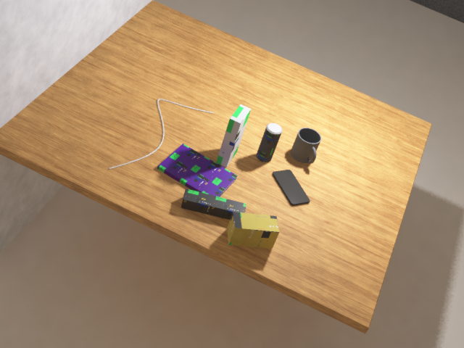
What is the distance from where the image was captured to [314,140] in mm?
2314

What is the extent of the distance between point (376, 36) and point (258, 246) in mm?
2716

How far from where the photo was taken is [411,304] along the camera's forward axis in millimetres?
2792

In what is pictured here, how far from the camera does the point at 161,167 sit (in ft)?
6.899

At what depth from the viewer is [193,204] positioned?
2004 millimetres

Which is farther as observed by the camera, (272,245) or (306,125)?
(306,125)

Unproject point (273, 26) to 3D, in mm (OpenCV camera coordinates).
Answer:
(251, -888, 4108)

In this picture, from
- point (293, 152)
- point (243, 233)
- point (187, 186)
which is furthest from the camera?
point (293, 152)

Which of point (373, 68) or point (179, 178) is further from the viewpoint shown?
point (373, 68)

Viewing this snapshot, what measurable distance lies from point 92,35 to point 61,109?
13.78 inches

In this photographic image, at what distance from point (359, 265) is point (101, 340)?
93.3 cm

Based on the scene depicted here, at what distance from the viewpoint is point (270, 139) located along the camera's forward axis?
2.181 metres

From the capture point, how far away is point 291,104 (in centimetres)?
252.1

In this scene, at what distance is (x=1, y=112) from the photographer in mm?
2037

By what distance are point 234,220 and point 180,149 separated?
36.7 centimetres

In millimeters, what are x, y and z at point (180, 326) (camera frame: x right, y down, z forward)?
(-186, 549, 2455)

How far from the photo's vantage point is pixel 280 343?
2506 millimetres

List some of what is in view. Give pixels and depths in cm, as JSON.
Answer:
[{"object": "box", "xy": [233, 135], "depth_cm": 210.3}]
